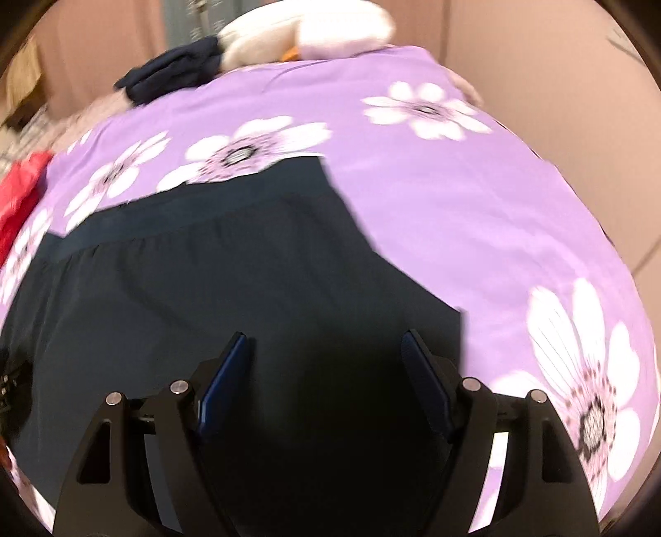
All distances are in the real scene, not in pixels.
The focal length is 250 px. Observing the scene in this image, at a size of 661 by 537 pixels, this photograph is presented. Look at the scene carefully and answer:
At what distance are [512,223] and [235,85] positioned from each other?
57.0cm

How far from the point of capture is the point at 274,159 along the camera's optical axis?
0.277 meters

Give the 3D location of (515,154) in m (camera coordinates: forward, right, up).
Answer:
(0.271, 0.280, 0.172)

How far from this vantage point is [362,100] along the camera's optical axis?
1.295ft

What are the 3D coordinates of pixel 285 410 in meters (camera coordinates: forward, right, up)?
(0.110, -0.020, -0.069)

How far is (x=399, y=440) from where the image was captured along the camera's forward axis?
0.331 feet

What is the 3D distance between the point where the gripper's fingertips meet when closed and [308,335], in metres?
0.011

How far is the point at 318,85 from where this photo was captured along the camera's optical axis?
1.409 feet

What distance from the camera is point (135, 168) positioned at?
1.067 ft

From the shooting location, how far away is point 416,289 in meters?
0.150

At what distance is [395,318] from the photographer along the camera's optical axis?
13.7 centimetres

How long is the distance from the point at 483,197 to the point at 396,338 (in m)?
0.187

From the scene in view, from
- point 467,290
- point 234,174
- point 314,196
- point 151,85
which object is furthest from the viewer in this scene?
point 151,85

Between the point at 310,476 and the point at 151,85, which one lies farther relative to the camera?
the point at 151,85

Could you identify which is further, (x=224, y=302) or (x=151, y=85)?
(x=151, y=85)

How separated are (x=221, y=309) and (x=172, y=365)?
4.6 cm

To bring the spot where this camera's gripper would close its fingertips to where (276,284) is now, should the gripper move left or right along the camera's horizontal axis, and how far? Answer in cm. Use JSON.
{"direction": "left", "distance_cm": 3.0}

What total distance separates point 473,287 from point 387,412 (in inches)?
4.30

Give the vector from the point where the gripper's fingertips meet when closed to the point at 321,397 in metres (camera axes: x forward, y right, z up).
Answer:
(-0.015, -0.004, -0.026)

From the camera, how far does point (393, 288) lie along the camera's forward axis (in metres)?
0.148

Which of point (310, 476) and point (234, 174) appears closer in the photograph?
point (310, 476)

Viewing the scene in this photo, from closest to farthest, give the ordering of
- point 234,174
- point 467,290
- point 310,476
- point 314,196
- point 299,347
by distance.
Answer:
point 310,476 → point 299,347 → point 467,290 → point 314,196 → point 234,174

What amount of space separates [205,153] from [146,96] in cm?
37.8

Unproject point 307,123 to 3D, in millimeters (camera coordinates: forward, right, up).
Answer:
(337, -29, 220)

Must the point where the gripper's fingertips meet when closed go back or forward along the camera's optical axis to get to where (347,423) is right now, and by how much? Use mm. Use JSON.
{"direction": "back", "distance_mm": 22}

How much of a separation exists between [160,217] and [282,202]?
0.119 m

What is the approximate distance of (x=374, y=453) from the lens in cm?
9.8
